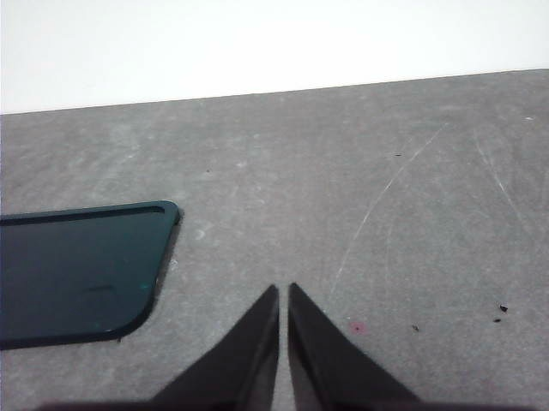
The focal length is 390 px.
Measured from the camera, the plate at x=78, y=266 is 323 mm away.
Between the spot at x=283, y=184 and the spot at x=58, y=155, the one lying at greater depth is the spot at x=58, y=155.
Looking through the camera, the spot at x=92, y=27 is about 623 mm away.
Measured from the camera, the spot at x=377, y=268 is 300 mm away.
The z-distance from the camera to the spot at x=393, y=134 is 510 mm.
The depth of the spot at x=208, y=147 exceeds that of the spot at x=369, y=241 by 187 mm.
